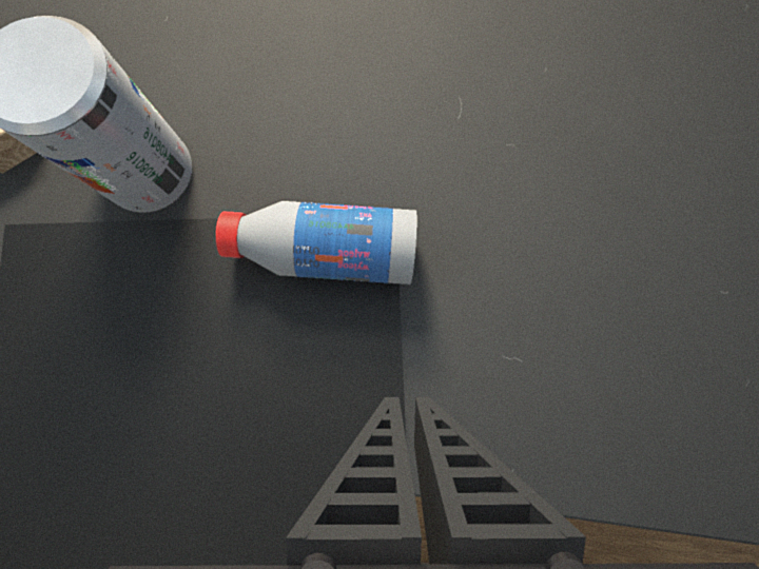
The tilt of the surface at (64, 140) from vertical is 0 degrees.
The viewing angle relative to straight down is 10 degrees.
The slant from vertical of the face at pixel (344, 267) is 36 degrees.
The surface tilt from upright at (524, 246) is 90 degrees.
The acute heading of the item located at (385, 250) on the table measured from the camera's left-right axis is 4 degrees.
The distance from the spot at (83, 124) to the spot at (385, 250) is 6.8 inches.
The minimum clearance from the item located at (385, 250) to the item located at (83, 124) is 1.8 inches.
